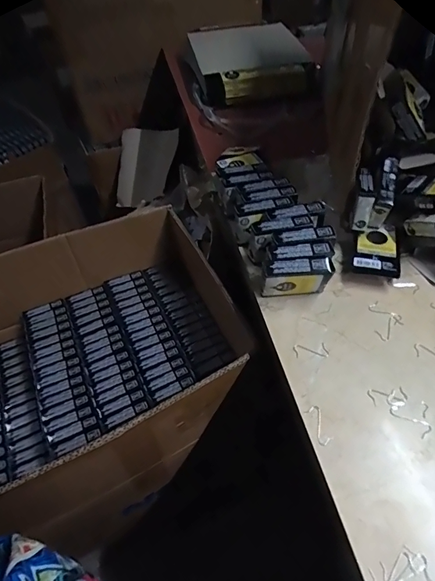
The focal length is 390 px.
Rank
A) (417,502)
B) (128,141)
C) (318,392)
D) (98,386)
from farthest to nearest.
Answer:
(128,141) → (98,386) → (318,392) → (417,502)

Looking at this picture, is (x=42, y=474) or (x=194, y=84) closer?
(x=42, y=474)

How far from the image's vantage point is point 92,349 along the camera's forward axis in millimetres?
633

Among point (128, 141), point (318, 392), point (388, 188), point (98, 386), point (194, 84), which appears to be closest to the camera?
point (318, 392)

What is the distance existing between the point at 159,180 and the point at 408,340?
99.3 centimetres

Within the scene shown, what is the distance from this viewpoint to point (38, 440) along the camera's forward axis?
1.965 feet

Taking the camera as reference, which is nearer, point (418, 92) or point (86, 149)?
point (418, 92)

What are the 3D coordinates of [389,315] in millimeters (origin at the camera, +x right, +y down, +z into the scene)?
(194, 28, 435)

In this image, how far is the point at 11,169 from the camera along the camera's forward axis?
4.112ft

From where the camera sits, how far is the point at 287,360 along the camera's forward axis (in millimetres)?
404

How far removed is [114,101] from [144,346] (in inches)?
33.22

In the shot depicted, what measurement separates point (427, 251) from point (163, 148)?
0.890 meters

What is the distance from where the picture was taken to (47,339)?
0.650m

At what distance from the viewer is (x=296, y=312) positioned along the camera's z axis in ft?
1.460

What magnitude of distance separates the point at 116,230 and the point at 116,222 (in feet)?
0.046

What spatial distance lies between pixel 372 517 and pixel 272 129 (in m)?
0.649

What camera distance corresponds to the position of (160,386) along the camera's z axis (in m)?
0.577

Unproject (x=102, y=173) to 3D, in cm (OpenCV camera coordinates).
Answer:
(-41.3, -41.7, 138.4)

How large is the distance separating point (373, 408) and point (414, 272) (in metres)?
0.193

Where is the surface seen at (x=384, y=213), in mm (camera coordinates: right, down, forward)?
(203, -93, 471)

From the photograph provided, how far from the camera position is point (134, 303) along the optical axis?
27.18 inches

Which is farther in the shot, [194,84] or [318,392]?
[194,84]

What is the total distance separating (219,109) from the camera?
75.7 centimetres
